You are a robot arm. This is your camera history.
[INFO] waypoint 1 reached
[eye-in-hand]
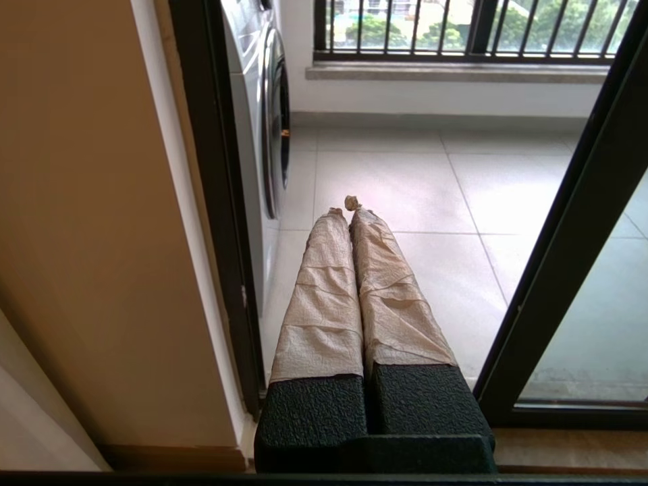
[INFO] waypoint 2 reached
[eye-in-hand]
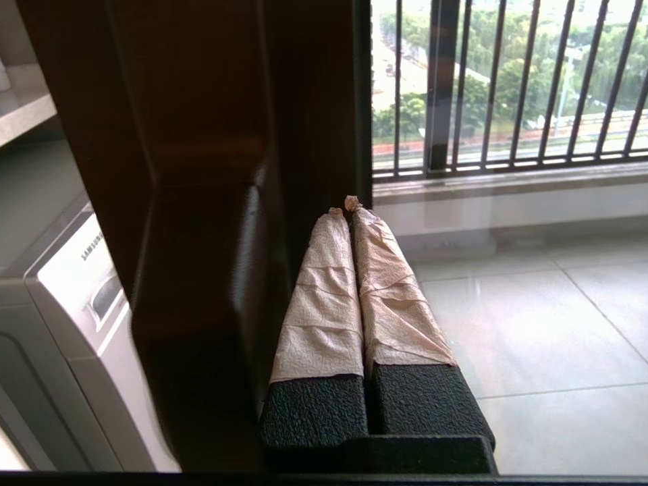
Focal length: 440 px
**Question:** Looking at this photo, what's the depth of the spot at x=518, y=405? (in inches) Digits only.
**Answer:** 51.5

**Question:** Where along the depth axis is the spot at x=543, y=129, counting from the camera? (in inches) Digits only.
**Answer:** 72.5

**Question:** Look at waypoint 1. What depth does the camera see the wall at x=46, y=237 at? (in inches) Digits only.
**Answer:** 20.0

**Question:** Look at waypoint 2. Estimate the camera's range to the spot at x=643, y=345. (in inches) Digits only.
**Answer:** 58.7

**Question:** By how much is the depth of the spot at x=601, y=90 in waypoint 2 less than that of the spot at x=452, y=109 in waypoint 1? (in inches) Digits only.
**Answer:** 13.5

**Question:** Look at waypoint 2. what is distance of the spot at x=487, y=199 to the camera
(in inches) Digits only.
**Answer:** 72.6

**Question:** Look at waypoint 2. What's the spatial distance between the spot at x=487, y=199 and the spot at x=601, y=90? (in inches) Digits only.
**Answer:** 23.9

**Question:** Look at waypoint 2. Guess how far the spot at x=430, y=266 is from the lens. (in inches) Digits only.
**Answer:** 75.1

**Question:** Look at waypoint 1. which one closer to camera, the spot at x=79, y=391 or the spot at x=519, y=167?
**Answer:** spot at x=79, y=391

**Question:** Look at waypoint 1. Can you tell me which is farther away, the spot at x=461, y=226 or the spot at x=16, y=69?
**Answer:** spot at x=461, y=226

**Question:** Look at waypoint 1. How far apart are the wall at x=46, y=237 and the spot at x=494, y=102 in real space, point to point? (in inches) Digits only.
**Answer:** 80.9

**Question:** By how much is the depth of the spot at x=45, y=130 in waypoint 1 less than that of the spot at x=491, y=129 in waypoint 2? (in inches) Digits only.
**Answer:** 55.6

